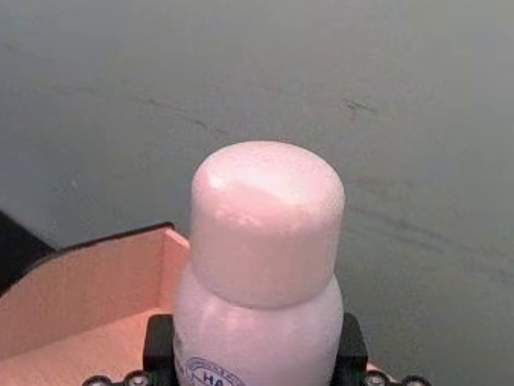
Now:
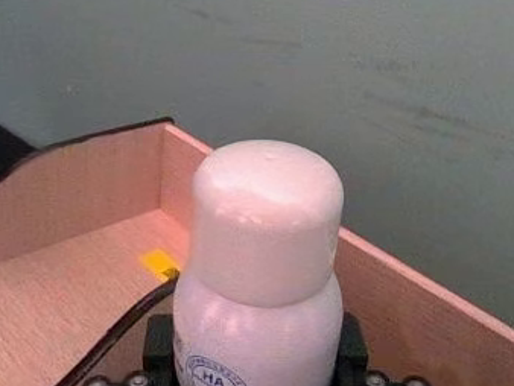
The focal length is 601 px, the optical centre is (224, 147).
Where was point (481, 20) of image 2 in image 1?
[449, 146]
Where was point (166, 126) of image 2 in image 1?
[167, 231]
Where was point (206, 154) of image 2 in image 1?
hidden
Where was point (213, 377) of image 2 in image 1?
moved
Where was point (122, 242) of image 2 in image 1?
[122, 340]
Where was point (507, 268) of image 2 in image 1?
[481, 372]
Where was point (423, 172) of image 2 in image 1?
[402, 279]
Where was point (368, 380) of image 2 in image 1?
on the gripper
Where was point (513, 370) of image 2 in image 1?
out of view
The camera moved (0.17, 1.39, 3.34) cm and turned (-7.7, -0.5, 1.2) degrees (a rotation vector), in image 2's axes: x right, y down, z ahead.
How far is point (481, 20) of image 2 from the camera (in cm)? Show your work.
Same point in image 1: (449, 146)
Lens distortion: small
Without the rotation = (449, 146) rotated by (7.7, 0.5, -1.2) degrees = (456, 60)
Parallax in y = 60 − 20 = 40 px
Pixels from centre = 60 − 147 = -87 px
Depth = (focal length × move down − pixels from centre × move ahead) / parallax = (601 × 1.39 − (-87) × 3.34) / 40 = (835.39 − (-290.58)) / 40 = 1125.97 / 40 = 28.1 cm
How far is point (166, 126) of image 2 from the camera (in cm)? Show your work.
Same point in image 1: (167, 231)
Lens distortion: small
Without the rotation = (167, 231) rotated by (7.7, 0.5, -1.2) degrees = (174, 151)
Parallax in y = 151 − 126 = 25 px
Pixels from centre = 151 − 147 = 4 px
Depth = (focal length × move down − pixels from centre × move ahead) / parallax = (601 × 1.39 − 4 × 3.34) / 25 = (835.39 − 13.36) / 25 = 822.03 / 25 = 32.9 cm
